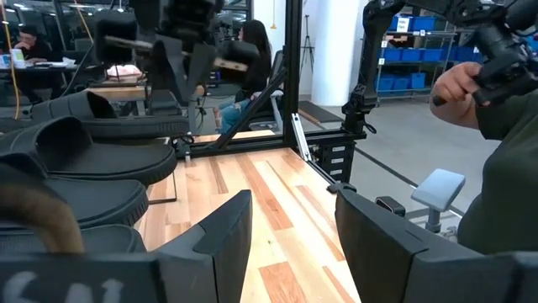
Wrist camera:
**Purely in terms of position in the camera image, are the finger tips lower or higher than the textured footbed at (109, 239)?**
Higher

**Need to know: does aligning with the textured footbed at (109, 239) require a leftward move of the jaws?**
Yes

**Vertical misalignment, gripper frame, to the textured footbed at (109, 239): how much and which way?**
7.0 centimeters down

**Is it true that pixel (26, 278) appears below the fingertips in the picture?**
Yes

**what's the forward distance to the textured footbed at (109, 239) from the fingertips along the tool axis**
6.7 centimeters

